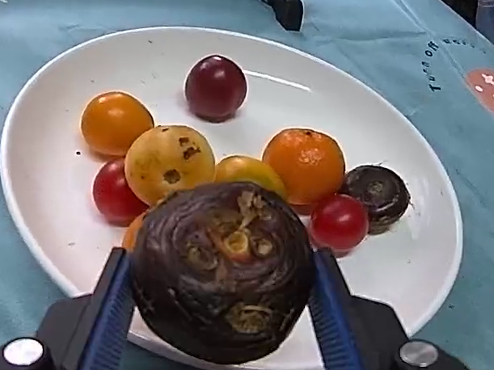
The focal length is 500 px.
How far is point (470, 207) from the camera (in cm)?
31.5
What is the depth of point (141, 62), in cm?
33.5
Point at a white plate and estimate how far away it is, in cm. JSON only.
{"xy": [405, 266], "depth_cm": 25.0}
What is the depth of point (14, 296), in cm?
19.5
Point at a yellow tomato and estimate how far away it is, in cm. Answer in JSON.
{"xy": [248, 164], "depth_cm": 24.1}
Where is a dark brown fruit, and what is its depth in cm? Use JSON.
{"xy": [221, 262], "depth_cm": 10.5}
